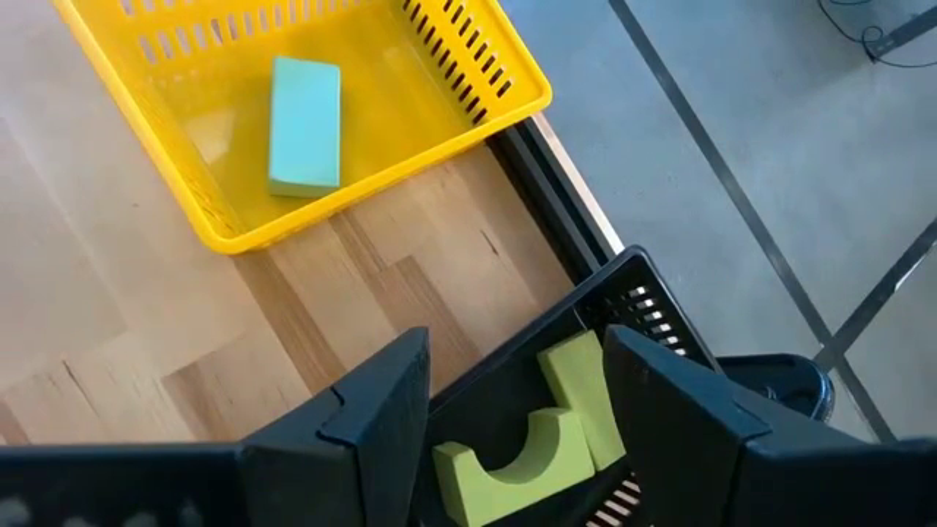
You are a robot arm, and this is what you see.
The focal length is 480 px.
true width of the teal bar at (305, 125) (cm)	2.9
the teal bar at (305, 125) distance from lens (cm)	20.7
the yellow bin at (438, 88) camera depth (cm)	25.4
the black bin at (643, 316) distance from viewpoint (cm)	22.9
